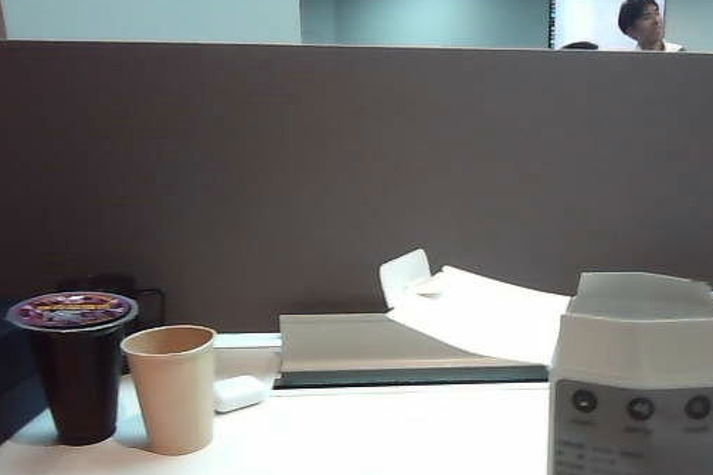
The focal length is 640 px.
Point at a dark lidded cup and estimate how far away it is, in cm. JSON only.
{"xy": [77, 363], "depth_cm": 52.1}
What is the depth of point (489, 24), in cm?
322.9
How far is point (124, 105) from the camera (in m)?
0.690
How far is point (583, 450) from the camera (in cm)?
28.9
